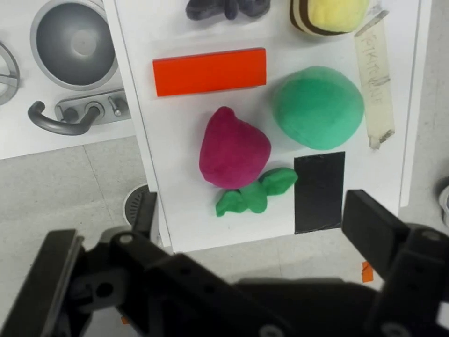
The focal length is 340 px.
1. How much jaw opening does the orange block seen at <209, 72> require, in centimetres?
3.0 centimetres
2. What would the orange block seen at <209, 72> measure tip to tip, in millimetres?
91 millimetres
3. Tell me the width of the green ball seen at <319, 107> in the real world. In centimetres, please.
6.5 centimetres
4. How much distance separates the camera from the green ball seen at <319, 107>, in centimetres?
25.2 centimetres
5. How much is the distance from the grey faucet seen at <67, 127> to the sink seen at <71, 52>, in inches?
8.0 inches
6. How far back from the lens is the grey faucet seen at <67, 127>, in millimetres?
537 millimetres
